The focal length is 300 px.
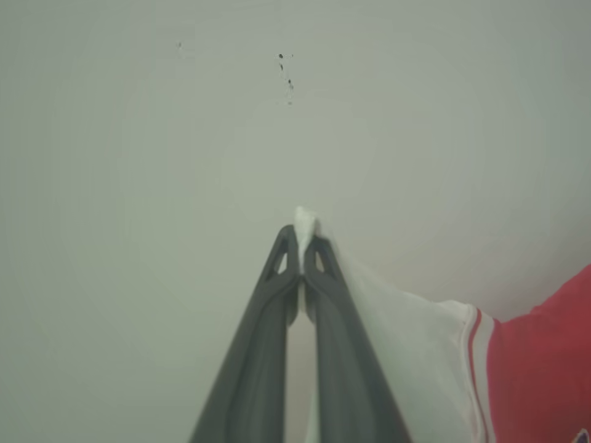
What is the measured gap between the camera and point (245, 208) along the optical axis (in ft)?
0.97

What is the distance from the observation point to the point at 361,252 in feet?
0.99

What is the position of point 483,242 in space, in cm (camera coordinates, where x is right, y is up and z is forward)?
(20.0, -2.2, 30.6)

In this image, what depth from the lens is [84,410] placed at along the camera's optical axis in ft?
0.94

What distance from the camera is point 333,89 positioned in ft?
1.00

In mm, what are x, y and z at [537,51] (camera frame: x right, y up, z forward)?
(279, 196, 315)

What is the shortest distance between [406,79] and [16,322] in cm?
45.0

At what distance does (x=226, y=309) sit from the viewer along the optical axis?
0.961 feet

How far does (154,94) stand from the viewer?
37.2 centimetres

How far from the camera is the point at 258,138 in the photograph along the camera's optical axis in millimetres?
300

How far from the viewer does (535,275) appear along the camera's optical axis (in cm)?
30.8

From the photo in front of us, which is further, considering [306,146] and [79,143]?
[79,143]

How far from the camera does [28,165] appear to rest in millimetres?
364

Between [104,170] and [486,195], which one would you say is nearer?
[486,195]

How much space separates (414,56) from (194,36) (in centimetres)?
26.8

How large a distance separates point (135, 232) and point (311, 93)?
0.22m

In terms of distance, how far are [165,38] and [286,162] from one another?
9.54 inches

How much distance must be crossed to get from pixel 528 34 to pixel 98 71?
0.52m

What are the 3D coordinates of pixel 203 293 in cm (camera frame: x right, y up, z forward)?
(-8.6, -6.8, 29.3)

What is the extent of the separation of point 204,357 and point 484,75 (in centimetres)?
41.5

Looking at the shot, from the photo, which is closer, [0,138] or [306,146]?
[306,146]
